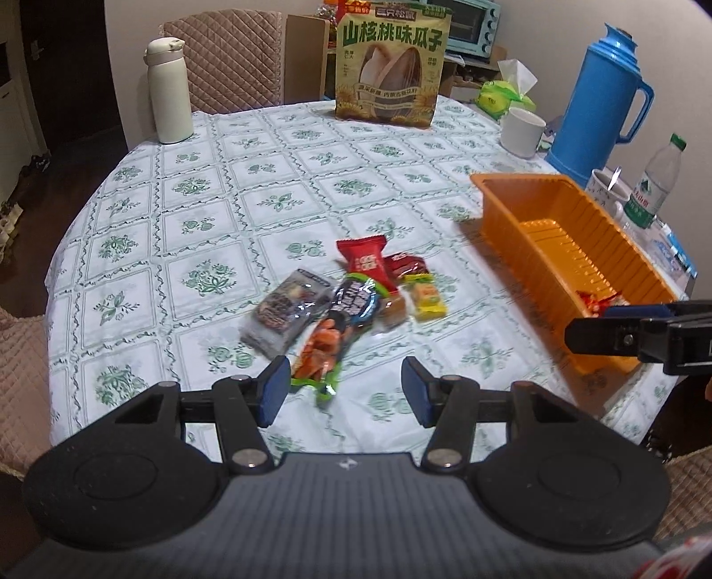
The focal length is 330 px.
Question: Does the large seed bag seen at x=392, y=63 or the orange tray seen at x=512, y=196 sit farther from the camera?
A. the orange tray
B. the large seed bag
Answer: B

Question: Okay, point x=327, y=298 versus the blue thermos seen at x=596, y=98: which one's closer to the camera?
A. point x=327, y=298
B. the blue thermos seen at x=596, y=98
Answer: A

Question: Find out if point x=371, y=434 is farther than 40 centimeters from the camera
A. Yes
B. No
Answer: B

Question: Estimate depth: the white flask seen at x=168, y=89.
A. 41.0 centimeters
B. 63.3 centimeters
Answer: A

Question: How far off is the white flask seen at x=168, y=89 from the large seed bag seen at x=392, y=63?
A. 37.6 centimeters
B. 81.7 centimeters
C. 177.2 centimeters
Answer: A

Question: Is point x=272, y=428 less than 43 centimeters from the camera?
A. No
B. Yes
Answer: B

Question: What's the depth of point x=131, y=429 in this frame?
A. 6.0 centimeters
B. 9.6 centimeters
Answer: A

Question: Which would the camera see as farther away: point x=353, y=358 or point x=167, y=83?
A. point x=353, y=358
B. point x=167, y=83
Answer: B

